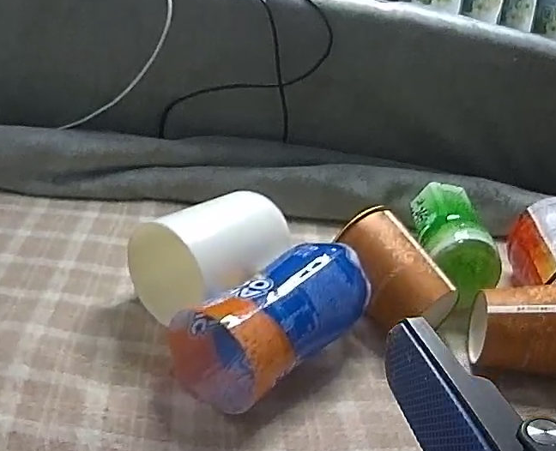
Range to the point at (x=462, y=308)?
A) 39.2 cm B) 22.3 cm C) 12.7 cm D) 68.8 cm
A) 39.2 cm
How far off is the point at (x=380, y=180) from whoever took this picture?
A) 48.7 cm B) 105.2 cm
A) 48.7 cm
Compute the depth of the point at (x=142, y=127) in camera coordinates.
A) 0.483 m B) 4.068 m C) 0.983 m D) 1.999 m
A) 0.483 m
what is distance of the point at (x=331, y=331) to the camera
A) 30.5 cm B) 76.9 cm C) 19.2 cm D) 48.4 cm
A) 30.5 cm
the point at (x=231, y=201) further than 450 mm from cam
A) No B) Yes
A) No
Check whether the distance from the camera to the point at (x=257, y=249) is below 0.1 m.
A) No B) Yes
A) No
